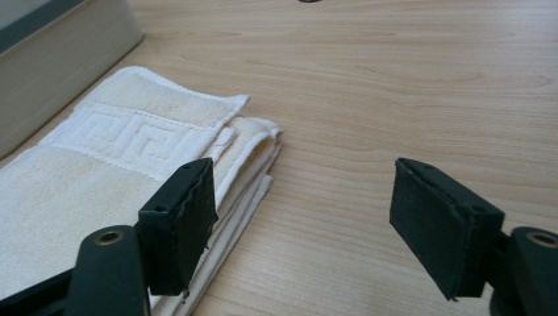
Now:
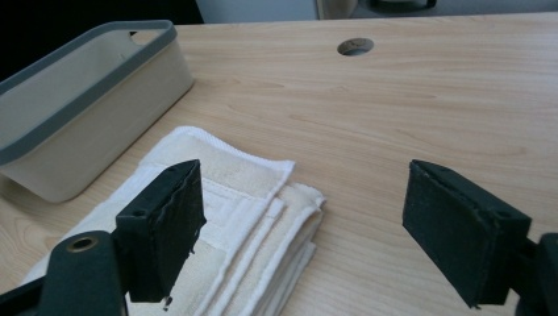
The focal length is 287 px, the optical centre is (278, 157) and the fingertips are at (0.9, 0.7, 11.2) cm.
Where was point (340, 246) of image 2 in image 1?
[298, 177]
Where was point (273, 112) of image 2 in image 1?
[228, 59]
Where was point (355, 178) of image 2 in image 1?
[314, 112]
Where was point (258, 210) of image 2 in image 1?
[206, 138]
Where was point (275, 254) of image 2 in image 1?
[224, 179]
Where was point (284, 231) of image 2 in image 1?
[235, 157]
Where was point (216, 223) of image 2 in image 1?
[159, 156]
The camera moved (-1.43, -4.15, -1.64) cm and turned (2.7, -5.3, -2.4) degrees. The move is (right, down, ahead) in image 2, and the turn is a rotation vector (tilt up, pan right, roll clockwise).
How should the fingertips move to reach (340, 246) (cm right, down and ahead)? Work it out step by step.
In image 1: (298, 177)
Lens distortion: small
Corrected for the turn = (298, 177) rotated by (-2.7, 5.3, 2.4) degrees = (324, 192)
Disparity in y = 192 − 246 = -54 px
Pixels from centre = 192 − 157 = 35 px
Depth = (focal length × move down − pixels from centre × move ahead) / disparity = (287 × (-4.15) − 35 × (-1.64)) / (-54) = (-1191.05 − (-57.4)) / (-54) = -1133.65 / (-54) = 21.0 cm
Right of the camera = (x − centre x) × depth / focal length = (340 − 278) × 21.0 / 287 = 4.5 cm
Down from the camera = (y − centre y) × depth / focal length = (246 − 157) × 21.0 / 287 = 6.5 cm
From the fingertips = (right, down, depth) − fingertips = (4.5, 6.5, 21.0) − (0.9, 0.7, 11.2) = (3.6, 5.8, 9.8) cm
Between the fingers? no
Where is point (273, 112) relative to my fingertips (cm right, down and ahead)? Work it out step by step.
In image 1: (228, 59)
Lens distortion: small
Corrected for the turn = (228, 59) rotated by (-2.7, 5.3, 2.4) degrees = (259, 73)
Disparity in y = 73 − 112 = -39 px
Pixels from centre = 73 − 157 = -84 px
Depth = (focal length × move down − pixels from centre × move ahead) / disparity = (287 × (-4.15) − (-84) × (-1.64)) / (-39) = (-1191.05 − 137.76) / (-39) = -1328.81 / (-39) = 34.1 cm
Right of the camera = (x − centre x) × depth / focal length = (273 − 278) × 34.1 / 287 = -0.6 cm
Down from the camera = (y − centre y) × depth / focal length = (112 − 157) × 34.1 / 287 = -5.3 cm
From the fingertips = (right, down, depth) − fingertips = (-0.6, -5.3, 34.1) − (0.9, 0.7, 11.2) = (-1.5, -6.0, 22.9) cm
Between the fingers? no
